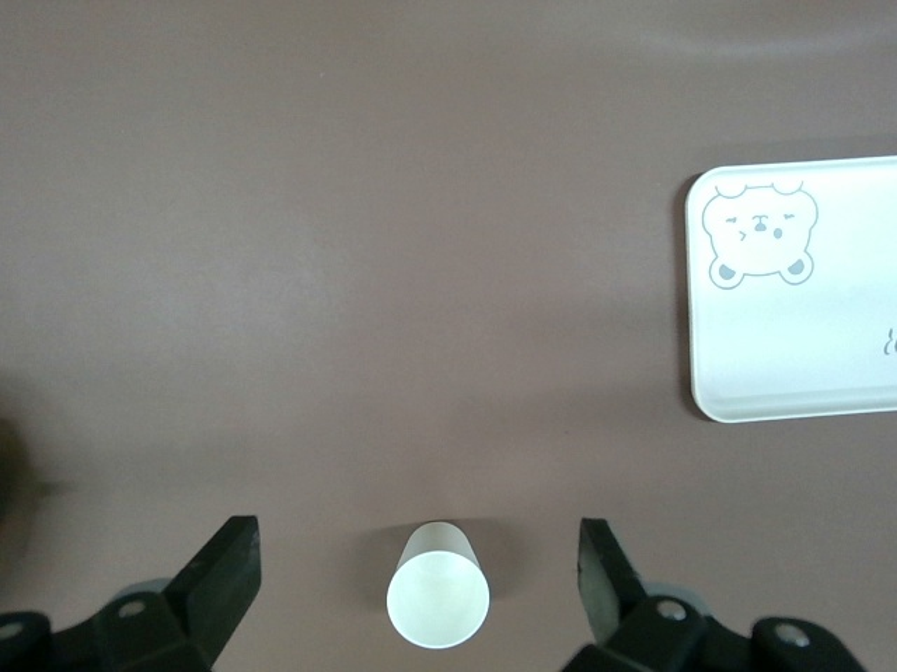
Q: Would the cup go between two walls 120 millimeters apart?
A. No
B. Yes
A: B. Yes
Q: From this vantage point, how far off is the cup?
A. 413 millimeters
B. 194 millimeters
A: A. 413 millimeters
